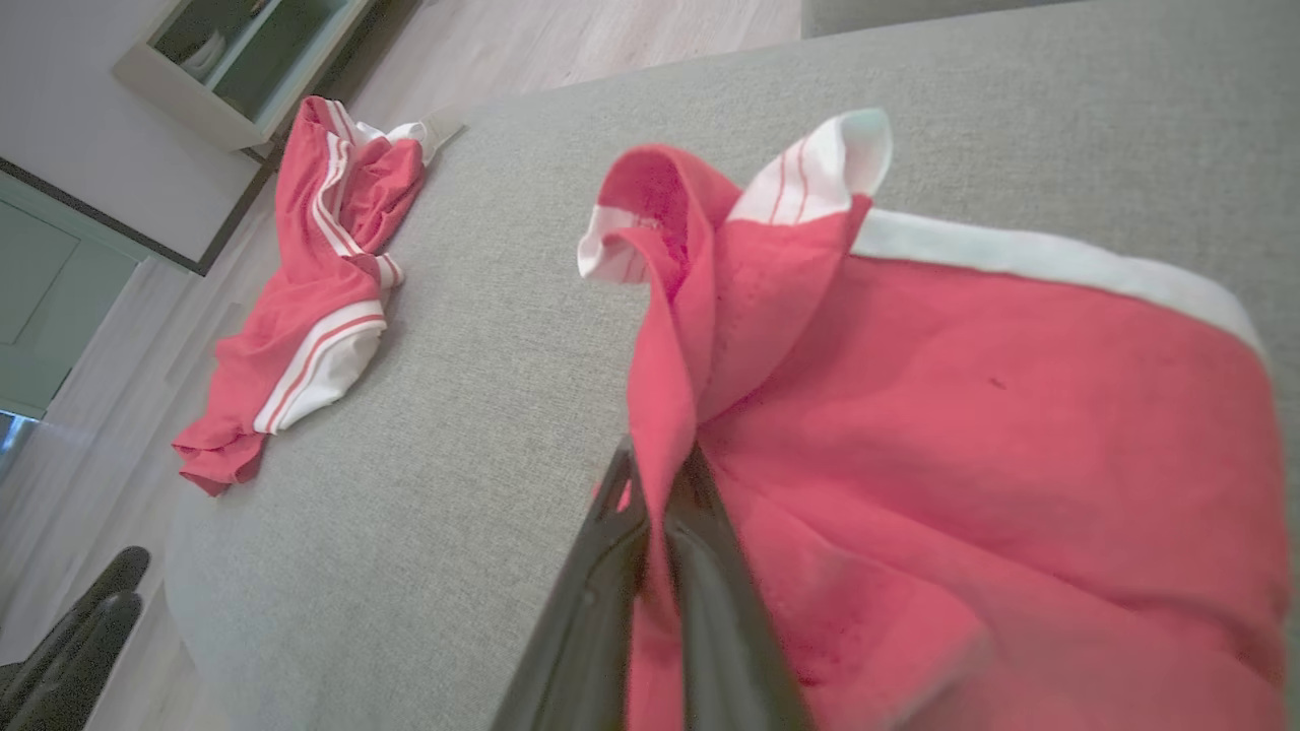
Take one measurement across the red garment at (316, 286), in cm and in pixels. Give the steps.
Real size: about 28.8 cm
Edges: (243, 481), (375, 130)
Size in the image = sqrt((375 - 243)^2 + (481 - 130)^2) = 375 px
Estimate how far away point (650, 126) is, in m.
0.276
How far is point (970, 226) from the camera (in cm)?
15.7
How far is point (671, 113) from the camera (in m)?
0.275
